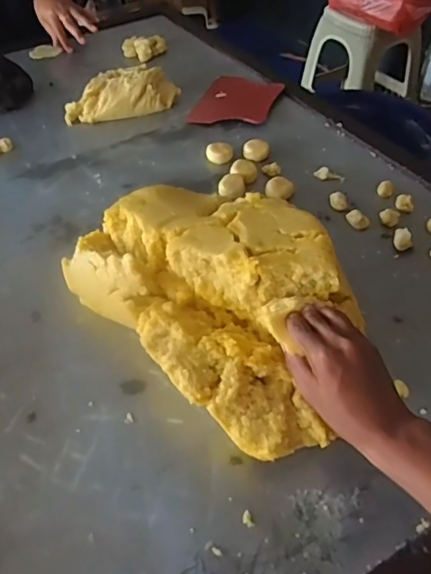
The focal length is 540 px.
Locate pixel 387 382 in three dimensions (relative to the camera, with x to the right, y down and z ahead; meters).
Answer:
(0.141, 0.077, 0.462)

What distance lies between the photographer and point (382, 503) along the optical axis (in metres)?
0.491

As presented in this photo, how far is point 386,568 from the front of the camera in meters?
0.451

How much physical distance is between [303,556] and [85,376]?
10.39 inches

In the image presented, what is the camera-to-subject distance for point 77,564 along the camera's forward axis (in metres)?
0.456

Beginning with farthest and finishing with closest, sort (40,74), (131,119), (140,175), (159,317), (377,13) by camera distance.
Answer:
1. (377,13)
2. (40,74)
3. (131,119)
4. (140,175)
5. (159,317)

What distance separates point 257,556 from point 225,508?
0.141ft

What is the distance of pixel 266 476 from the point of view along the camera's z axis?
50.3 cm

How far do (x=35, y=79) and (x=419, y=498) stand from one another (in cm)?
95.4

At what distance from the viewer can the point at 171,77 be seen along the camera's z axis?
995 millimetres

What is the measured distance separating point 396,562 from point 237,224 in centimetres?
32.4

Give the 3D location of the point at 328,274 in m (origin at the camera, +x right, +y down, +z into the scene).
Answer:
(0.108, -0.013, 0.524)

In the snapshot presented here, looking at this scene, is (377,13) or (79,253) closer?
(79,253)

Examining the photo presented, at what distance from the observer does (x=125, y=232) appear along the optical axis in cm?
61.9

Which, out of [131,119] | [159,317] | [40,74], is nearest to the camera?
[159,317]

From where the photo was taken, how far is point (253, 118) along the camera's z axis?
88.0 cm

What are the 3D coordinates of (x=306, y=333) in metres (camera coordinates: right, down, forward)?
(0.078, 0.039, 0.476)

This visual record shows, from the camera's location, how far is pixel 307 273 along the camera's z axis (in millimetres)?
521

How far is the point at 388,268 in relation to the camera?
0.668m

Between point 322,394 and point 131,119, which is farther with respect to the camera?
point 131,119

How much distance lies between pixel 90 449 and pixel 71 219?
0.333 metres

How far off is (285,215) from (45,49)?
0.772 metres
